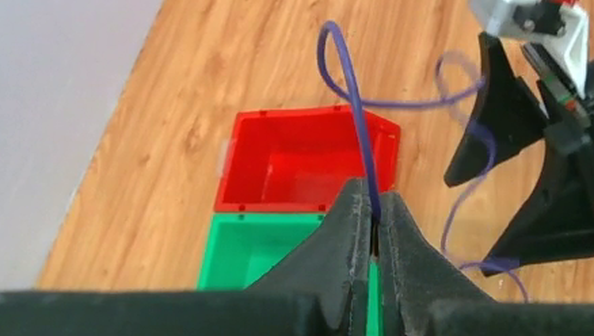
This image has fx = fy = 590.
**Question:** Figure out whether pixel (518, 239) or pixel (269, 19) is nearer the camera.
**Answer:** Pixel (518, 239).

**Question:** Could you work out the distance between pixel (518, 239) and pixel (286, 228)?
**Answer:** 305 millimeters.

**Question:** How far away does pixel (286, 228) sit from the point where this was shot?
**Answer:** 610 millimeters.

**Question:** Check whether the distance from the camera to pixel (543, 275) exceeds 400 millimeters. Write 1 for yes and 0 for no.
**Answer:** 1

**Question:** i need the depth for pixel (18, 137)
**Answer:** 746 millimeters.

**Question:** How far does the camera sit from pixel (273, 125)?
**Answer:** 677 millimeters.

